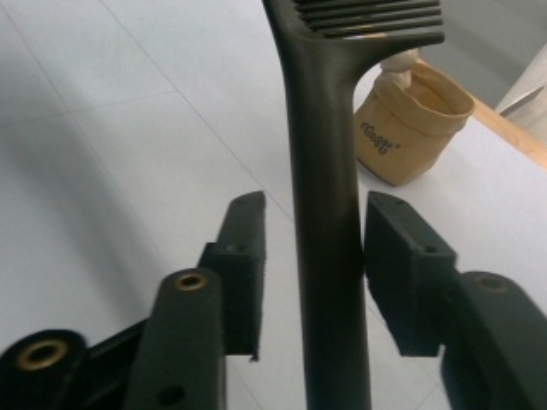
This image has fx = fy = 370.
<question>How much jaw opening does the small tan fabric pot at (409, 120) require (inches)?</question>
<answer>About 3.9 in.</answer>
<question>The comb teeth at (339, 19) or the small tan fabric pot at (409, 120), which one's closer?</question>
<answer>The comb teeth is closer.</answer>
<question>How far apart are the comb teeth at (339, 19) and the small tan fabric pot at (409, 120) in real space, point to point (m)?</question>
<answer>roughly 0.195 m</answer>
